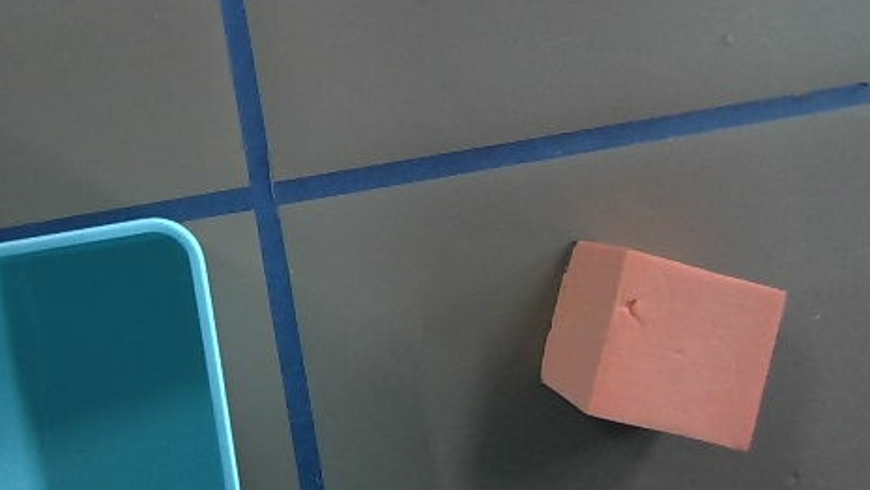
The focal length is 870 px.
> Compared with 40 mm, is the orange cube at (667, 341) narrower?
no
> Imagine sliding the tape crossing at (264, 191) to where the orange cube at (667, 341) is: how far left/right, up/down and forward/back does it go, by the camera's axes? (in mm) A rough figure will do. Count right and down and forward as positive.
+148, +53, -45
